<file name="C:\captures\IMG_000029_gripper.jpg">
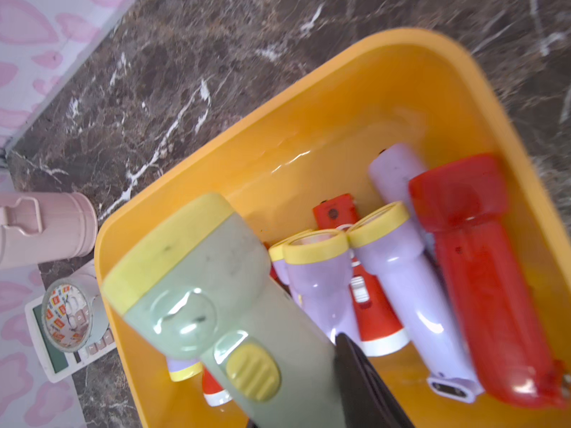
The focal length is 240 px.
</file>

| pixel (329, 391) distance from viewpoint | 2.9 inches. |
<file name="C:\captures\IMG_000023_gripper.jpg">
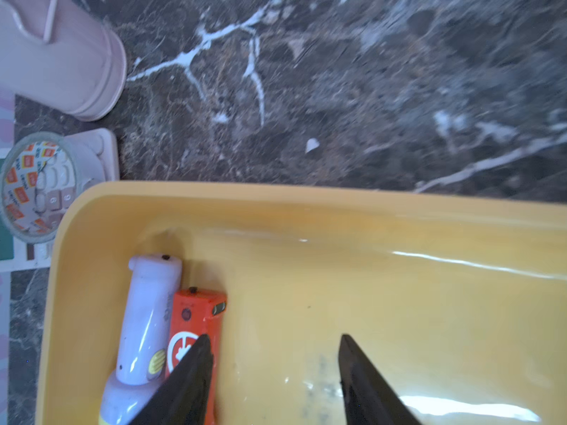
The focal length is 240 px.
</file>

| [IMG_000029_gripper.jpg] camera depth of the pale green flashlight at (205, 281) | 2.4 inches. |
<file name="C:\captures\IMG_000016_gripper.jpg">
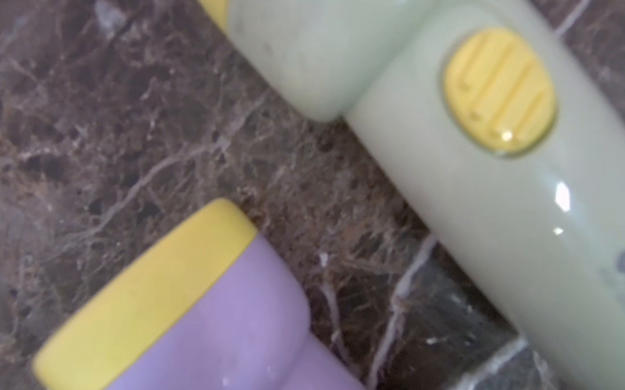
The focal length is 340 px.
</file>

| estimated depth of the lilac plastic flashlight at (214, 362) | 2.3 inches. |
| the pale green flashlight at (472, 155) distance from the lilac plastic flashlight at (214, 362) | 2.2 inches. |
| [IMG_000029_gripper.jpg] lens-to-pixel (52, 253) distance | 12.9 inches. |
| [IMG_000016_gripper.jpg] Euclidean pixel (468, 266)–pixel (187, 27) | 3.3 inches. |
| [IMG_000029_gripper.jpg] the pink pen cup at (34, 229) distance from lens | 11.8 inches. |
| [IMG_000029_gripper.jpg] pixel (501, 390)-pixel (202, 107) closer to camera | Pixel (501, 390). |
